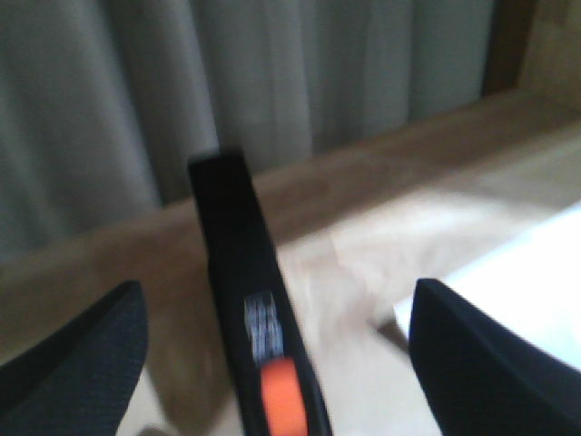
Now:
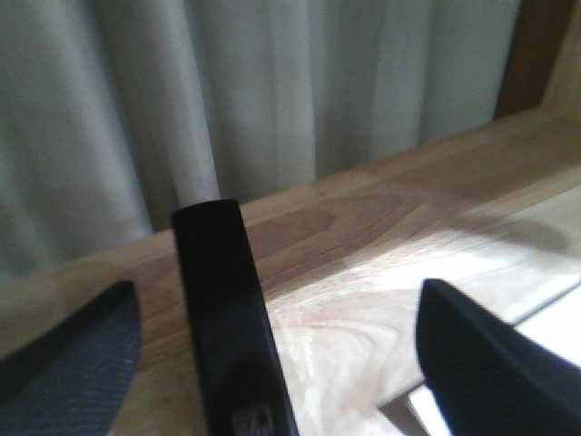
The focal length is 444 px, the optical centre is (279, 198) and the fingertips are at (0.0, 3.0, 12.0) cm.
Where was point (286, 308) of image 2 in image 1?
[288, 256]
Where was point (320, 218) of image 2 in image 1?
[315, 186]
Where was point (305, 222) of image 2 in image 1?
[302, 190]
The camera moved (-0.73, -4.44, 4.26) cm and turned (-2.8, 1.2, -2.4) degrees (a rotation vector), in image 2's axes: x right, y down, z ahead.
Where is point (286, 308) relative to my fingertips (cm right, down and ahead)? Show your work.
Same point in image 1: (288, 256)
Lens distortion: small
Corrected for the turn = (288, 256) rotated by (2.8, -1.2, 2.4) degrees = (277, 234)
Disparity in y = 234 - 308 = -74 px
Pixels from centre = 234 - 198 = 36 px
Depth = (focal length * move down - pixels from centre * move ahead) / disparity = (444 * (-4.44) - 36 * 4.26) / (-74) = (-1971.36 - 153.36) / (-74) = -2124.72 / (-74) = 28.7 cm
Right of the camera = (x - centre x) * depth / focal length = (286 - 279) * 28.7 / 444 = 0.5 cm
Down from the camera = (y - centre y) * depth / focal length = (308 - 198) * 28.7 / 444 = 7.1 cm
Offset = (right, down, depth) - fingertips = (0.5, 7.1, 28.7) - (0.0, 3.0, 12.0) = (0.5, 4.1, 16.7) cm
Would closing now pinch that exact spot? no
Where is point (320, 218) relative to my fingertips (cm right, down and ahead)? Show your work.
Same point in image 1: (315, 186)
Lens distortion: small
Corrected for the turn = (315, 186) rotated by (2.8, -1.2, 2.4) degrees = (307, 166)
Disparity in y = 166 - 218 = -52 px
Pixels from centre = 166 - 198 = -32 px
Depth = (focal length * move down - pixels from centre * move ahead) / disparity = (444 * (-4.44) - (-32) * 4.26) / (-52) = (-1971.36 - (-136.32)) / (-52) = -1835.04 / (-52) = 35.3 cm
Right of the camera = (x - centre x) * depth / focal length = (320 - 279) * 35.3 / 444 = 3.3 cm
Down from the camera = (y - centre y) * depth / focal length = (218 - 198) * 35.3 / 444 = 1.6 cm
Offset = (right, down, depth) - fingertips = (3.3, 1.6, 35.3) - (0.0, 3.0, 12.0) = (3.3, -1.4, 23.3) cm
Would closing now pinch that exact spot? no
